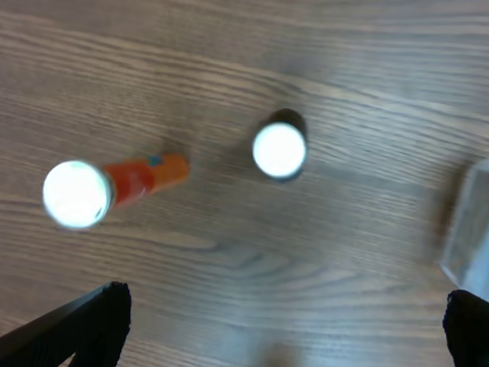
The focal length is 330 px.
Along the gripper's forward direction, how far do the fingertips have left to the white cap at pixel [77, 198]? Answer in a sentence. The gripper's remaining advance to be level with the white cap at pixel [77, 198] is 7.6 centimeters.
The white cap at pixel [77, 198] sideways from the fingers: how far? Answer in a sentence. Laterally, the white cap at pixel [77, 198] lies away from the gripper tips by 10.6 centimeters left.
